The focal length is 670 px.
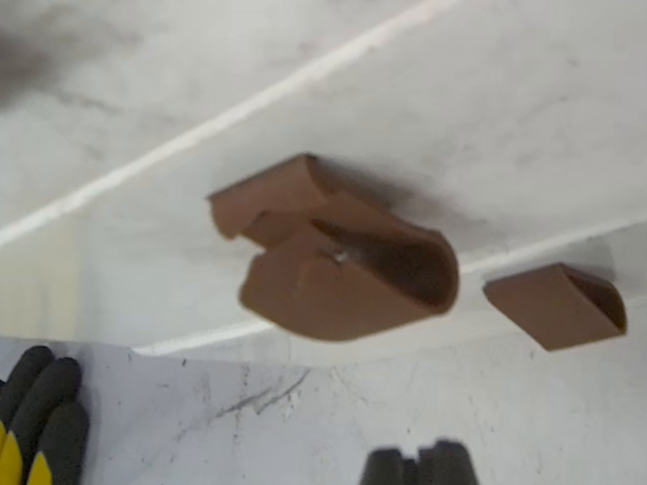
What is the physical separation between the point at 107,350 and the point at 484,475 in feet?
0.756

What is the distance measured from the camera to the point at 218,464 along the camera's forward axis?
11.93 inches

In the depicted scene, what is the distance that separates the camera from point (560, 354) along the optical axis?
20.5 cm

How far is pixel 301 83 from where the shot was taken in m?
0.069

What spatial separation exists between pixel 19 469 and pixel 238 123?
336mm

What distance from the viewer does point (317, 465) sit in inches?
10.43

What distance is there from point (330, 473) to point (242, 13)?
22.3 centimetres

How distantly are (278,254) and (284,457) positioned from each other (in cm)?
17.9

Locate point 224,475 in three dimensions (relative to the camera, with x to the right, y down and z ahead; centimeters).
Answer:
(-3.7, 8.4, 30.0)

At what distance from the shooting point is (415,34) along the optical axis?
2.36 inches

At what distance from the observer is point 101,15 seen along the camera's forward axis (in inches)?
2.31

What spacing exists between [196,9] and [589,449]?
178 mm

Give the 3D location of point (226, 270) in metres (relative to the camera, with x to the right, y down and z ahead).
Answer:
(-0.019, 0.004, 0.148)

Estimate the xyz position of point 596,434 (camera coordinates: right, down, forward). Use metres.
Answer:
(0.078, 0.050, 0.194)

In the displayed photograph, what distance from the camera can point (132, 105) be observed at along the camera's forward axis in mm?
72

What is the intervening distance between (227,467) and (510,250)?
0.190m

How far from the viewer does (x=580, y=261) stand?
0.152 m

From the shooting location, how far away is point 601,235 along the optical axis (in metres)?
0.135
